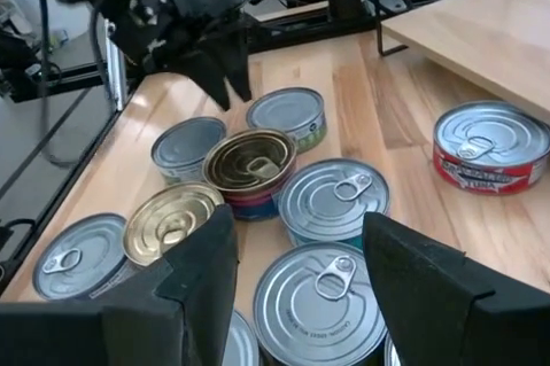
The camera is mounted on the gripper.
> what's the side-to-side gap from the fingers to the silver pull-tab tin at (322, 287)
[metres]
0.024 right
> what's the side-to-side gap from the fingers to the dark-gold-lidded tin at (253, 165)
[metres]
0.022 left
> i need the depth for the dark-gold-lidded tin at (253, 165)
[metres] Leave out the unit.
0.328
> Robot self-check: advance 0.053 m in gripper direction; still short of the silver pull-tab tin at (322, 287)?
yes
